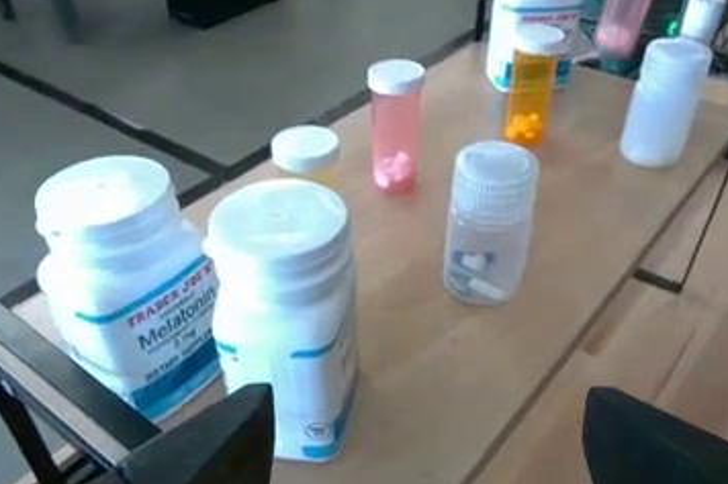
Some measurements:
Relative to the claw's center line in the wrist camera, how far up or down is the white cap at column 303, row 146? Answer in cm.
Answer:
2.5cm up
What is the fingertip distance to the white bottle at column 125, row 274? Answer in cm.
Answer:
roughly 12.4cm
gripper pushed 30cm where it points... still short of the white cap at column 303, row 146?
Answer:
no
